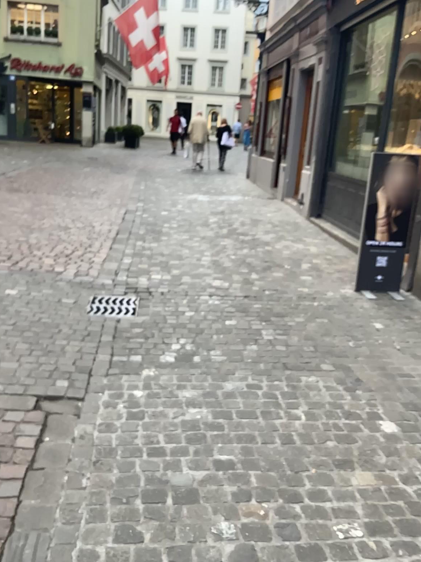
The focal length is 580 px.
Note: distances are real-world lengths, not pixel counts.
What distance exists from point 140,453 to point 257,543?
27.0 inches

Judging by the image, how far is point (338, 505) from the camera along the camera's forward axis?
2.26 metres

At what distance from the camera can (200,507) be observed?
2.18 meters

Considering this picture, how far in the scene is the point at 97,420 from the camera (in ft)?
9.00

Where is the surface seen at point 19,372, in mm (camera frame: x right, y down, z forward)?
(-1044, 499, 3154)

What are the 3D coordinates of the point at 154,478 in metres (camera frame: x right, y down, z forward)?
(-0.23, 0.79, 2.34)

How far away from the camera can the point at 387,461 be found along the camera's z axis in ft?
8.44

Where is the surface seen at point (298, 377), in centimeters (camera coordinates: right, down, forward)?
(50, 56, 336)

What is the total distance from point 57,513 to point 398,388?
2.03 m

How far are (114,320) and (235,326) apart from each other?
2.81 ft

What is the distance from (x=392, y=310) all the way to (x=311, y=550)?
9.56ft

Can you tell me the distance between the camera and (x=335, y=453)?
2607mm

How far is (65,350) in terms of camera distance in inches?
138

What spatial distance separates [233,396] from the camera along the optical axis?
10.1 feet

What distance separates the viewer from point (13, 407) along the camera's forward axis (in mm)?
2774

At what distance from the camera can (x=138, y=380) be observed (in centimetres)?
319
